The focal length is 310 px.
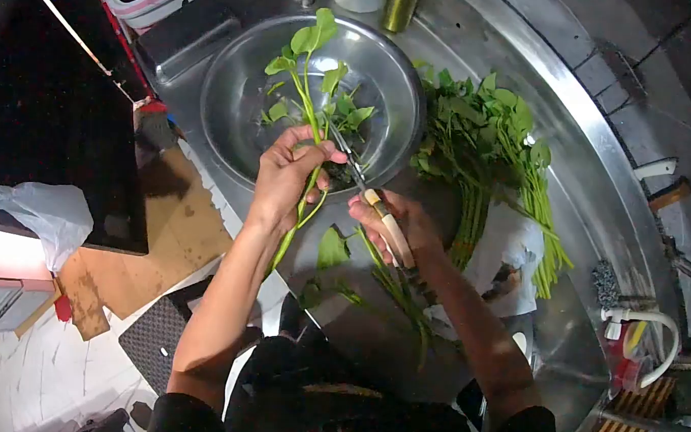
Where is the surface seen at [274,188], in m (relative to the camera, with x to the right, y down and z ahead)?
(-0.072, -0.028, 0.311)

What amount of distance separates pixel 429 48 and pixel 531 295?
623mm

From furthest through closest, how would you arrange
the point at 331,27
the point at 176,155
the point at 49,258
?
the point at 176,155 → the point at 49,258 → the point at 331,27

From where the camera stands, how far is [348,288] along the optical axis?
535mm

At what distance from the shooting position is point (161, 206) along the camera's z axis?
1232mm

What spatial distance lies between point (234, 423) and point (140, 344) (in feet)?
1.674

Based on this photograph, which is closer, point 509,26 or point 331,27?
point 331,27

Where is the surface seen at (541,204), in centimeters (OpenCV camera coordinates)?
(40.7, -2.2, 55.2)

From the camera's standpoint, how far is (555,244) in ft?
1.927

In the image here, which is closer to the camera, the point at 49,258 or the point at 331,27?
the point at 331,27

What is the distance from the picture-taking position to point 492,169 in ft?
1.823

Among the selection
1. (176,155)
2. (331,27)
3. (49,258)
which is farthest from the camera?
(176,155)

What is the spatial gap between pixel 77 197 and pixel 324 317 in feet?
2.515

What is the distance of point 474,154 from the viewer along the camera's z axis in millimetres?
552

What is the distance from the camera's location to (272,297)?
1254mm

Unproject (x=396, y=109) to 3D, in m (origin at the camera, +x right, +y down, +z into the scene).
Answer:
(0.098, -0.197, 0.552)

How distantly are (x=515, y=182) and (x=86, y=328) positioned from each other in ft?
5.851

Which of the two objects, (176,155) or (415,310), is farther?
(176,155)

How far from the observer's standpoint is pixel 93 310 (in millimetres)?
1088

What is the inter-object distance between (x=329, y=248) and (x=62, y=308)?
60.96 inches

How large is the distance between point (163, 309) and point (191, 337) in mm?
622

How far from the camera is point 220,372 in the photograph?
0.311 m

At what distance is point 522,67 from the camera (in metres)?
0.527
